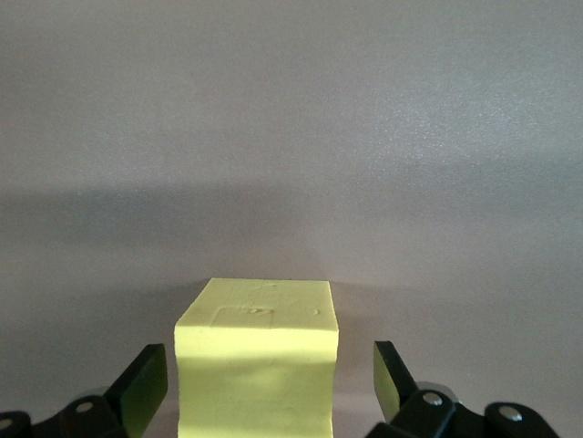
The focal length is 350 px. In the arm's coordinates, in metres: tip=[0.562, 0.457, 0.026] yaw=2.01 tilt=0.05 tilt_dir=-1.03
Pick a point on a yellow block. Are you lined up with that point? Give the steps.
Yellow block: at (256, 341)
Going straight down, the gripper lands at: (270, 348)
Error right in the image ≈ 0.000 m
Error up in the image ≈ 0.020 m
Image right, in the arm's axes = (cos(yaw), sin(yaw)) = (cos(2.01), sin(2.01)) = (-0.425, 0.905)
Image up, in the arm's axes = (-sin(yaw), cos(yaw)) = (-0.905, -0.425)
Move = error right × image right + error up × image up = 0.000 × (-0.425, 0.905) + 0.020 × (-0.905, -0.425) = (-0.018, -0.009) m
Goal = tip + move = (0.562, 0.457) + (-0.018, -0.009) = (0.544, 0.448) m
Distance to move = √((-0.018)² + (-0.009)²) = 0.02012 m
Lined up (within 0.02 m)? 0.02012 ≥ 0.02, so no
